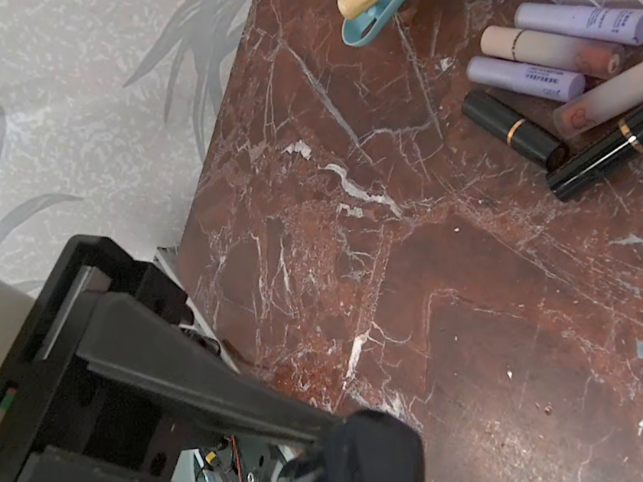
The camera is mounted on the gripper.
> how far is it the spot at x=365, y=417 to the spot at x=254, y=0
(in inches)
25.8 inches
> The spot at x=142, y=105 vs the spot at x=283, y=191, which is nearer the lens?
the spot at x=283, y=191
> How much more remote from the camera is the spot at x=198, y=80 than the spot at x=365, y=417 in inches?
25.1 inches
